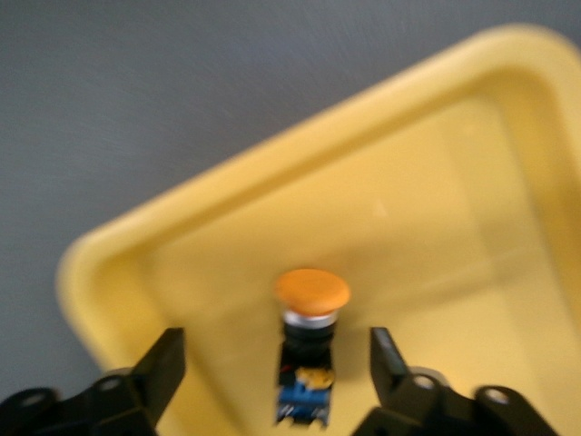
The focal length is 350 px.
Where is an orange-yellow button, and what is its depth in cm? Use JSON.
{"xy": [313, 292], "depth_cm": 17.7}
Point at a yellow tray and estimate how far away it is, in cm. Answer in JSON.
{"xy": [428, 190], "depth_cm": 18.7}
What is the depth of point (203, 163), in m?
0.19
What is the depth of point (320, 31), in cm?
17.2
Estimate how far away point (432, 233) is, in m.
0.19
